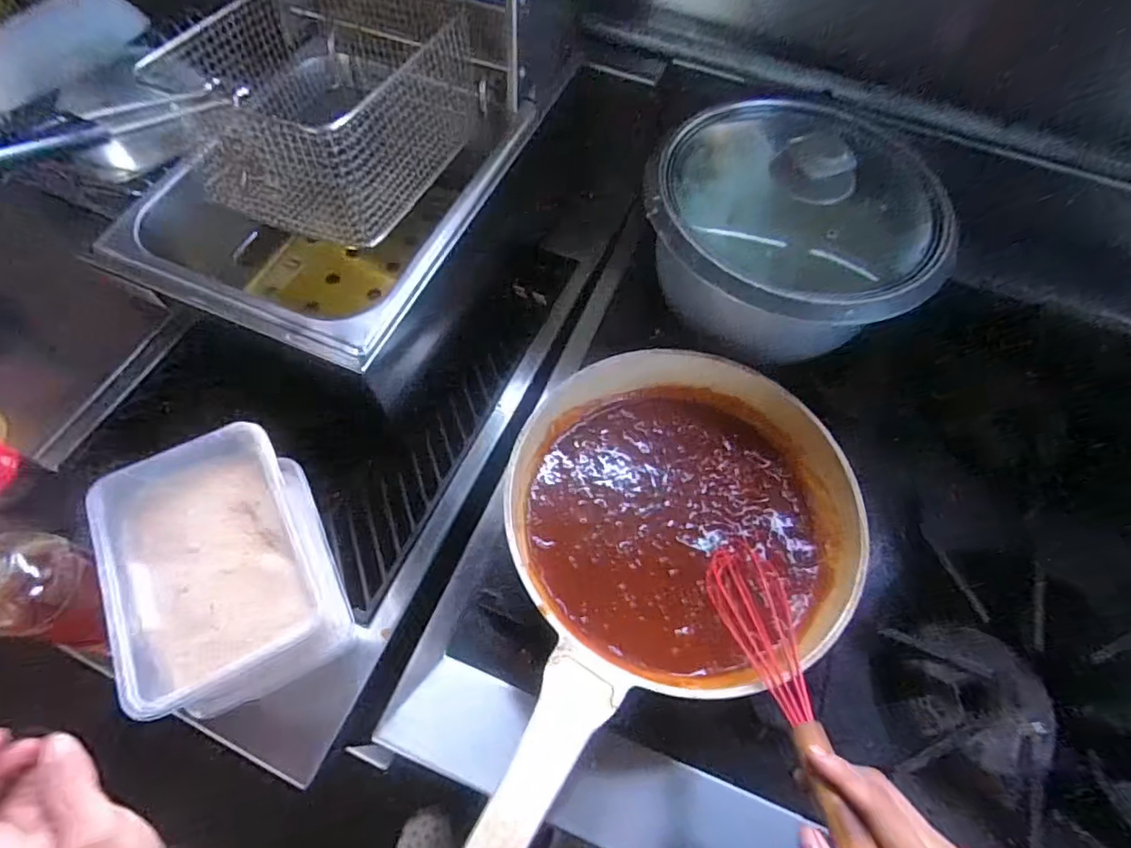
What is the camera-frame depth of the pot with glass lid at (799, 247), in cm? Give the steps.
Opposite edges: (649, 223), (958, 223)
True size across the view ≈ 28.1 cm
Apparent size = 958 − 649 = 309 px
Focal length ≈ 570 px
Distance from the camera = focal length × true size ÷ apparent size = 570 × 28.1 ÷ 309 = 51.8 cm
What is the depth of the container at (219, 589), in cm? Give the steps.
Opposite edges: (168, 449), (254, 700)
True size across the view ≈ 18.9 cm
Apparent size = √((254 − 168)² + (700 − 449)²) = 265 px
Distance from the camera = focal length × true size ÷ apparent size = 570 × 18.9 ÷ 265 = 40.7 cm
